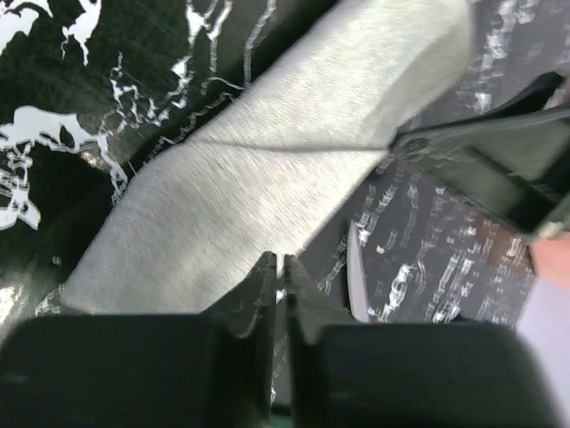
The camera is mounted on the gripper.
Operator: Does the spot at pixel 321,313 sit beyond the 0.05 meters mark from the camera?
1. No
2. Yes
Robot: 2. Yes
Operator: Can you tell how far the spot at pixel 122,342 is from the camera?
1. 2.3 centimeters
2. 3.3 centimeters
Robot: 2. 3.3 centimeters
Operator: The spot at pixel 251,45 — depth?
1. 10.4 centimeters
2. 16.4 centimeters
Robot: 2. 16.4 centimeters
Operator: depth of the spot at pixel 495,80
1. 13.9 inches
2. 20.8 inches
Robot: 1. 13.9 inches
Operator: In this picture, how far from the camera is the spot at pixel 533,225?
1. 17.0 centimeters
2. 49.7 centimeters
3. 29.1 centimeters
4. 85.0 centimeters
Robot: 1. 17.0 centimeters
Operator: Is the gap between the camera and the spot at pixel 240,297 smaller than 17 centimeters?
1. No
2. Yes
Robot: 2. Yes
